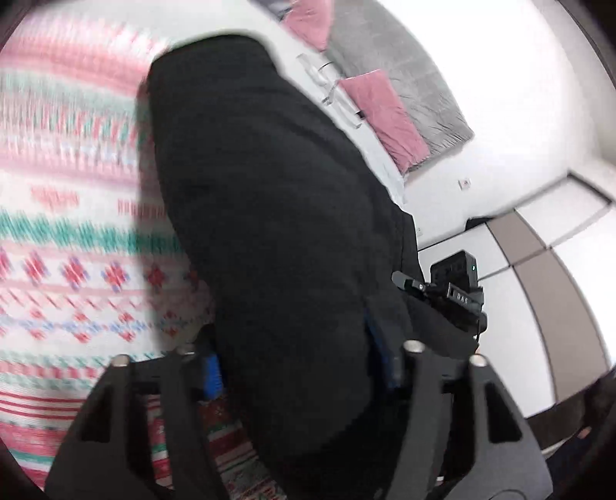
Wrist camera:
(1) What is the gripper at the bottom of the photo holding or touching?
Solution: A black fabric item
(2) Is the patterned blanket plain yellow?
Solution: No, it's white with colourful patterned bands
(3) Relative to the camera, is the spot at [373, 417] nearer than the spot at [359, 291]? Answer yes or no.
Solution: Yes
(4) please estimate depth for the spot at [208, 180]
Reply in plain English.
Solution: Measured from the camera, the spot at [208, 180] is 9.4 cm away.
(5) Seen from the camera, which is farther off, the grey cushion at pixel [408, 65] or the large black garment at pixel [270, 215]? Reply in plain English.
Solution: For the grey cushion at pixel [408, 65] versus the large black garment at pixel [270, 215], the deeper object is the grey cushion.
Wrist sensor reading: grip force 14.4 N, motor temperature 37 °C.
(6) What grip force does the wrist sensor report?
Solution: The reported grip force is 14.4 N.
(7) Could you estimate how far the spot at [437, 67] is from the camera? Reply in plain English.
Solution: The camera is separated from the spot at [437, 67] by 106.5 cm.
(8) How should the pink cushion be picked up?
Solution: Grip it gently by an edge or corner, since it is soft and will squash.
